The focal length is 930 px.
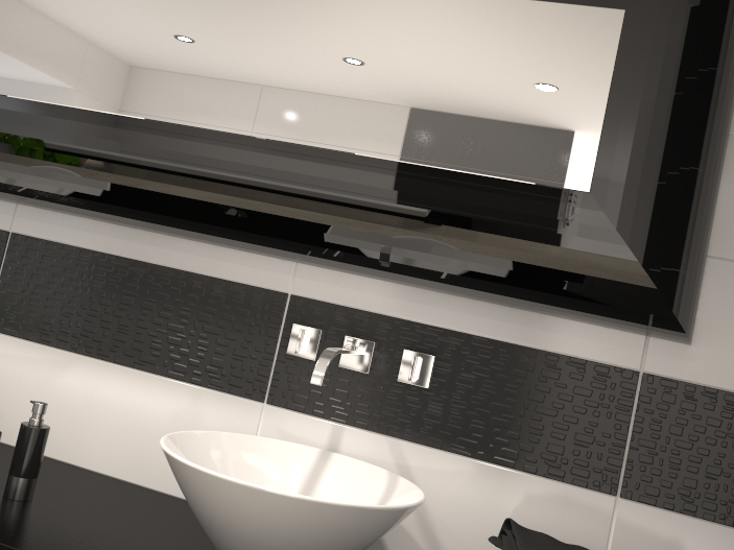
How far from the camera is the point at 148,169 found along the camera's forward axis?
2.20 metres

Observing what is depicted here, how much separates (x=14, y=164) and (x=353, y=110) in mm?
921

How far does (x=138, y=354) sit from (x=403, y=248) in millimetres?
821

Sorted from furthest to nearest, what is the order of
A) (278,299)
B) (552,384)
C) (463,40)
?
(278,299)
(552,384)
(463,40)

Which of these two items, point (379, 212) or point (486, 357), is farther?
point (486, 357)

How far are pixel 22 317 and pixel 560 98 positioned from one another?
5.12 ft

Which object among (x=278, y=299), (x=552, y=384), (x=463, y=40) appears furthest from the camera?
(x=278, y=299)

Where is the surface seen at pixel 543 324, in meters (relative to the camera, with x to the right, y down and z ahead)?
(0.41, 0.11, 2.15)

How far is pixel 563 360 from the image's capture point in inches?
83.8

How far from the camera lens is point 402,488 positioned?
205 cm

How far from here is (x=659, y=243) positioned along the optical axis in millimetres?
1878

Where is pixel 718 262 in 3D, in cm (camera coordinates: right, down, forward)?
(78, -3, 205)

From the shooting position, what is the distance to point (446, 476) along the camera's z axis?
7.14 ft

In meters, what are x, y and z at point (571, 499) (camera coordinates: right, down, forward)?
(0.45, 0.50, 2.10)

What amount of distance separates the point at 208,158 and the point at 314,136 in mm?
268

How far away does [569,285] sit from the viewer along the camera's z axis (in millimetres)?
1948

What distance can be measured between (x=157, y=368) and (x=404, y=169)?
881 mm

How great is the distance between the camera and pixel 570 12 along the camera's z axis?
6.33 ft

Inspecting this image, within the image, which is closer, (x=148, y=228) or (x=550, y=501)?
(x=550, y=501)

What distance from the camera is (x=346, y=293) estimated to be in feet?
7.50

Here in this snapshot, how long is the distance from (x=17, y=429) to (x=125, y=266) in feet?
1.73

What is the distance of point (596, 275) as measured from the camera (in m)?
1.91
